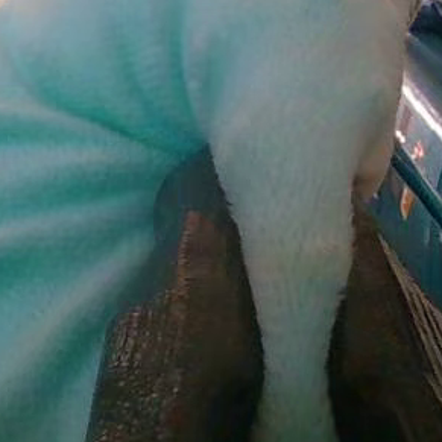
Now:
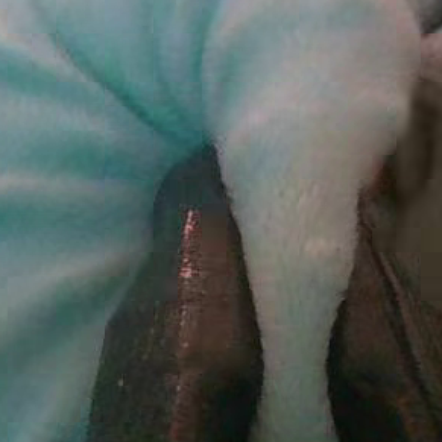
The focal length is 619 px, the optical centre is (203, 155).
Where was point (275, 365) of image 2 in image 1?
moved
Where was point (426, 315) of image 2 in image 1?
on the gripper
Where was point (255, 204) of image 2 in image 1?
moved
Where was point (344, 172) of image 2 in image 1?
moved
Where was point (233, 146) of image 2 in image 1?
moved
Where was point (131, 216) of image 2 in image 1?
moved
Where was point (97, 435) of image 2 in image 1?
on the gripper
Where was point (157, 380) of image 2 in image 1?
on the gripper
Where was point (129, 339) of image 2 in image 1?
on the gripper
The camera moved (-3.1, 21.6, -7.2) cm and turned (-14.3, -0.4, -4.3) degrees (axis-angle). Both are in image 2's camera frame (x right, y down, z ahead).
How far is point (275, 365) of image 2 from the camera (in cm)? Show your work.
In image 1: it moved, so can't triangulate
Depth by eye ≈ 6.1 cm
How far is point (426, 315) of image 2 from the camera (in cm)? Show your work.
In image 1: it moves with the camera, so can't triangulate
Depth by eye ≈ 6.3 cm
